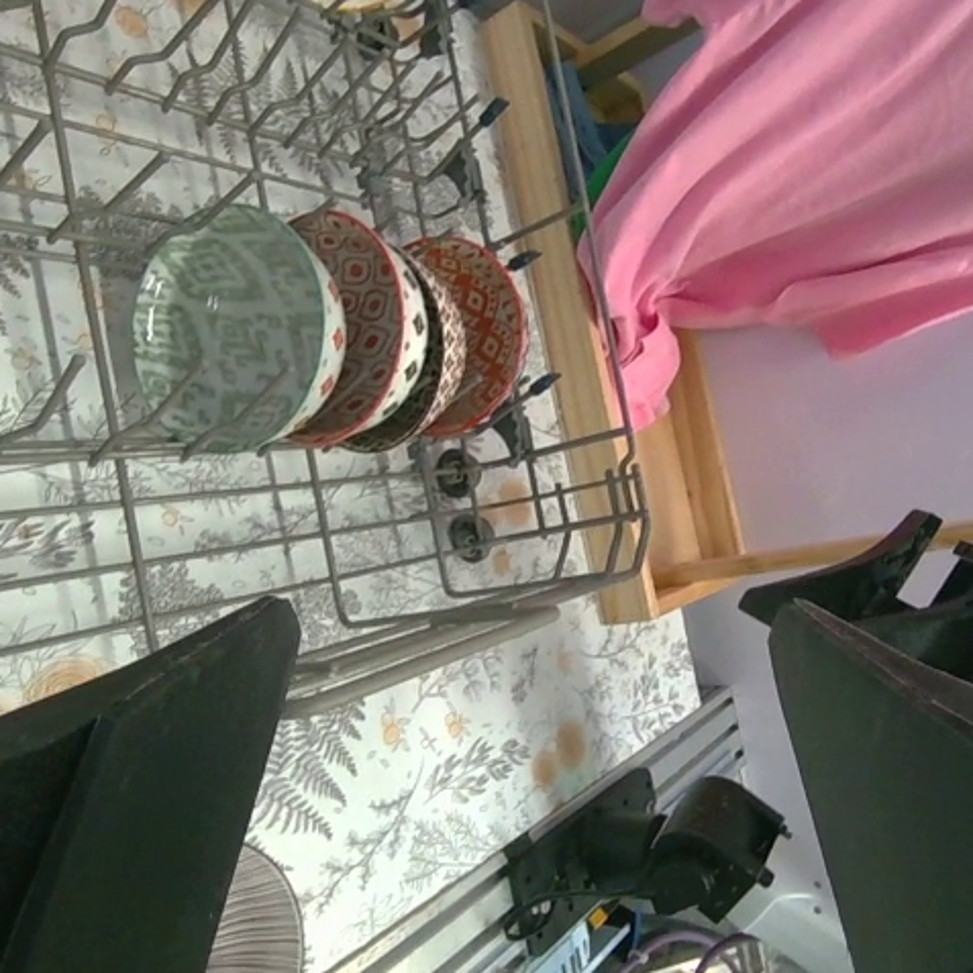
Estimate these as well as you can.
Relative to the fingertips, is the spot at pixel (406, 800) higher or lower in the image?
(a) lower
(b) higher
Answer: (a) lower
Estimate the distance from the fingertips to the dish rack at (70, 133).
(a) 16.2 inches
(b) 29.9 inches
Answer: (a) 16.2 inches
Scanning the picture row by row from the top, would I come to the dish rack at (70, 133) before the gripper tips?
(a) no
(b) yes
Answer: (b) yes
